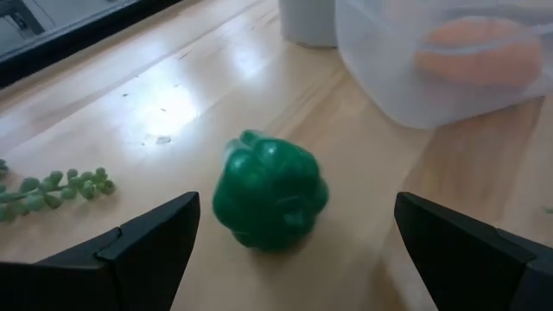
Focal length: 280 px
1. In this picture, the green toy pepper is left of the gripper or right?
left
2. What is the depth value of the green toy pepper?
10 centimetres
